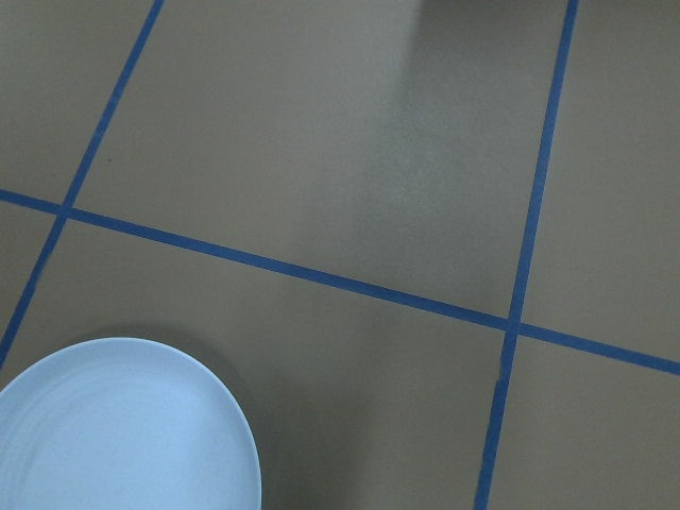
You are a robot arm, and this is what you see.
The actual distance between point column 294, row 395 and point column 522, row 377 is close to 184 millimetres.
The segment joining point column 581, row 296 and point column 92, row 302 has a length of 414 millimetres.
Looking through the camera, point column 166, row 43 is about 486 millimetres away.
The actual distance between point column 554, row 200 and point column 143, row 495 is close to 416 millimetres.
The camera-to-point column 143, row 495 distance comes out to 378 millimetres.
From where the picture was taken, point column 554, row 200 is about 434 millimetres away.
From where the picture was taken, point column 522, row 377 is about 396 millimetres away.
